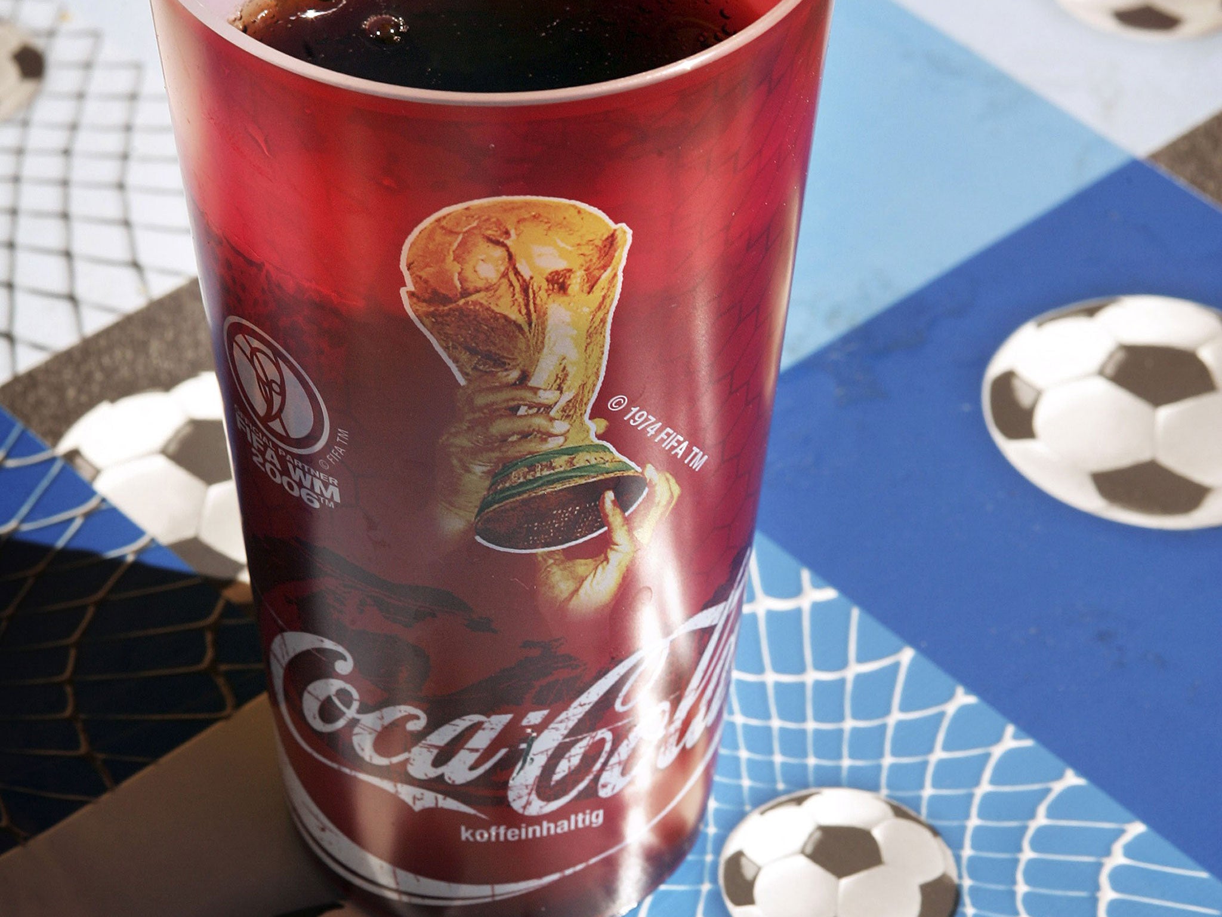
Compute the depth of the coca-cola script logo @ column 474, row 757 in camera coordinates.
32.5 cm.
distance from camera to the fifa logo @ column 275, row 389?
28.6 cm.
